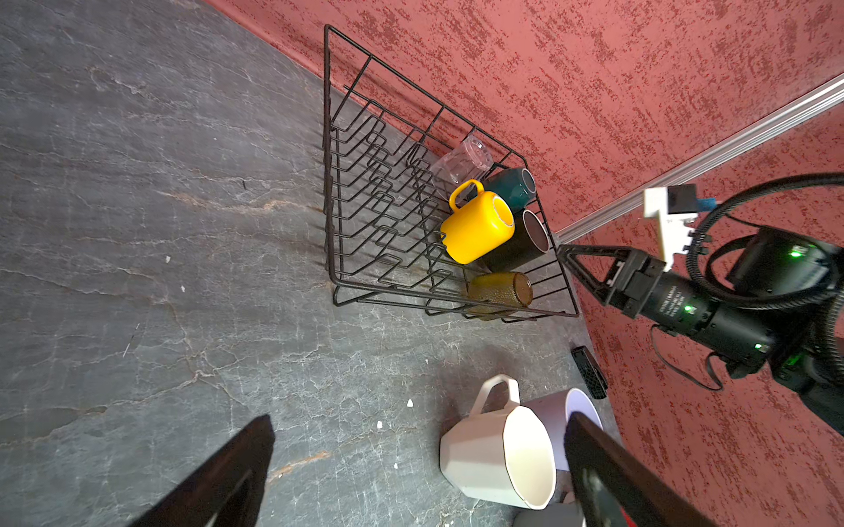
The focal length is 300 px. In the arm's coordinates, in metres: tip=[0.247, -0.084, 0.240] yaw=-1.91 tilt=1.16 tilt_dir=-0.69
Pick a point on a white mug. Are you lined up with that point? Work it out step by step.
White mug: at (496, 453)
Spot straight below the gripper: (243, 455)
Error right in the picture ≈ 0.207 m
Error up in the picture ≈ 0.001 m
Picture right, in the arm's axes = (cos(yaw), sin(yaw)) = (cos(-1.91), sin(-1.91)) = (-0.333, -0.943)
Picture up, in the arm's axes = (-sin(yaw), cos(yaw)) = (0.943, -0.333)
Move = error right * picture right + error up * picture up = 0.207 * (-0.333, -0.943) + 0.001 * (0.943, -0.333) = (-0.068, -0.196) m
Target = tip + move = (0.247, -0.084) + (-0.068, -0.196) = (0.179, -0.280) m
Length of the move = sqrt((-0.068)^2 + (-0.196)^2) = 0.207 m
Lined up (within 0.02 m)? 0.207 >= 0.02, so no
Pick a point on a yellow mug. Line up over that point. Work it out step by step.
Yellow mug: at (479, 227)
Spot straight below the gripper: (243, 455)
Error right in the picture ≈ 0.225 m
Error up in the picture ≈ 0.272 m
Picture right, in the arm's axes = (cos(yaw), sin(yaw)) = (cos(-1.91), sin(-1.91)) = (-0.333, -0.943)
Picture up, in the arm's axes = (-sin(yaw), cos(yaw)) = (0.943, -0.333)
Move = error right * picture right + error up * picture up = 0.225 * (-0.333, -0.943) + 0.272 * (0.943, -0.333) = (0.182, -0.303) m
Target = tip + move = (0.247, -0.084) + (0.182, -0.303) = (0.429, -0.387) m
Length of the move = sqrt(0.182^2 + (-0.303)^2) = 0.353 m
Lined up before the move (within 0.02 m)? 0.353 >= 0.02, so no
